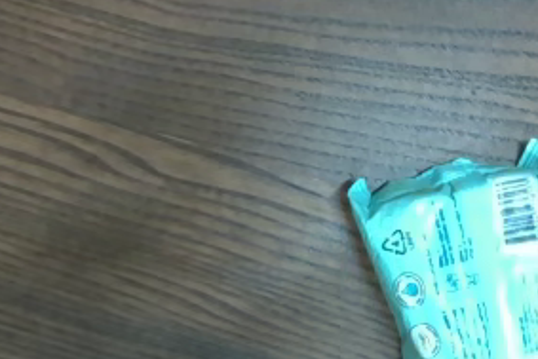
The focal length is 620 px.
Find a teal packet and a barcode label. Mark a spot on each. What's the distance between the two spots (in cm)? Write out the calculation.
Teal packet: pixel (462, 232), depth ≈ 22.3 cm
Barcode label: pixel (514, 190), depth ≈ 22.4 cm
Difference across the image ≈ 2.4 cm
Depth difference = 22.4 − 22.3 = 0.1 cm
Straight-line distance = √(difference across the image² + depth difference²) = √(2.4² + 0.1²) = 2.4 cm
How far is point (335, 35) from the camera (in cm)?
23.7
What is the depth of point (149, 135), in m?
0.24
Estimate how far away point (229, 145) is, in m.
0.24
